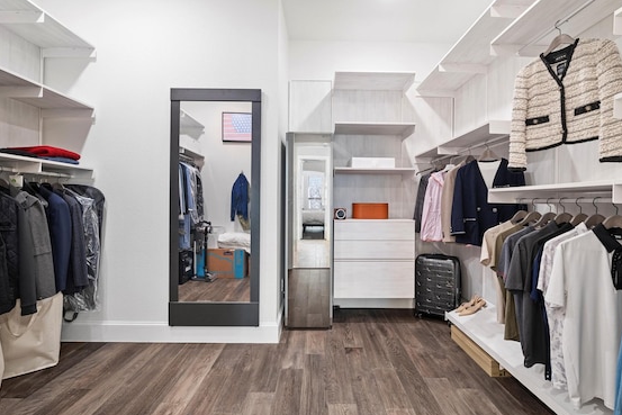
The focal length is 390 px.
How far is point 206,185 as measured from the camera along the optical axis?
319 cm

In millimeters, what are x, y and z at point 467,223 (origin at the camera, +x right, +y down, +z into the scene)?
(1260, 127, 3108)

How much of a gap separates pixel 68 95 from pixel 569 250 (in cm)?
364

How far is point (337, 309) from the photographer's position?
4049 mm

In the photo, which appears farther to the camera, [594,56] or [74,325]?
[74,325]

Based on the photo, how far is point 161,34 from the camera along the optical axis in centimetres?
319

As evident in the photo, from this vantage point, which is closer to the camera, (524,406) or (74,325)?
(524,406)

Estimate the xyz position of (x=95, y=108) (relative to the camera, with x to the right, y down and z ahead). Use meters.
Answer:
(-1.74, -0.80, 3.19)

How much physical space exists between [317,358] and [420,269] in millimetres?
1465

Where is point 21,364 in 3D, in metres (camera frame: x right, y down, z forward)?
(-1.89, 1.03, 2.62)

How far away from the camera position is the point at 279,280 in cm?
344

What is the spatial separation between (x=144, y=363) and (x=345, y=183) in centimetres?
248

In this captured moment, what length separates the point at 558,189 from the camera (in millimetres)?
1923

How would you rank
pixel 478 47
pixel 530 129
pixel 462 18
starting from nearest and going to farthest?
pixel 530 129
pixel 478 47
pixel 462 18

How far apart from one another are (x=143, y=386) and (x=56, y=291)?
887mm

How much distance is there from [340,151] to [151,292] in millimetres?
2287

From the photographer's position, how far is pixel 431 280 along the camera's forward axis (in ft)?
12.2

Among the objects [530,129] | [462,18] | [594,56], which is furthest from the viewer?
[462,18]

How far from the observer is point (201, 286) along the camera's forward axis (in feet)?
10.6

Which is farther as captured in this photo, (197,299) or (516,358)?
(197,299)

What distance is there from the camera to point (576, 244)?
1756 mm

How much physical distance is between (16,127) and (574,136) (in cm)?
366

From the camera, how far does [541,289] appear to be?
1.84 meters
